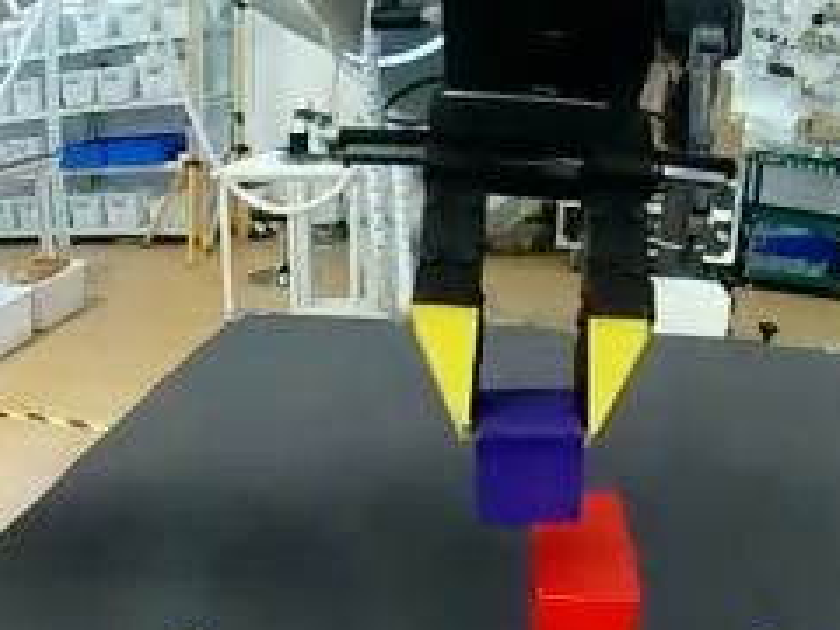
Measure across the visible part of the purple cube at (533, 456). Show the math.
Real size ≈ 3.0 cm
Edges: (474, 456), (582, 456)
Apparent size = 582 - 474 = 108 px
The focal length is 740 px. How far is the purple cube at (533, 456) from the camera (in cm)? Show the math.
Distance from the camera = focal length × real size / apparent size = 740 × 3.0 / 108 = 20.6 cm
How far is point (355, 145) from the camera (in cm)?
24.5
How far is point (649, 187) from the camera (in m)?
0.240
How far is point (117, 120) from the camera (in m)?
4.202
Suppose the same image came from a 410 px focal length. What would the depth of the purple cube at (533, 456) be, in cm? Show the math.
Distance from the camera = focal length × real size / apparent size = 410 × 3.0 / 108 = 11.4 cm
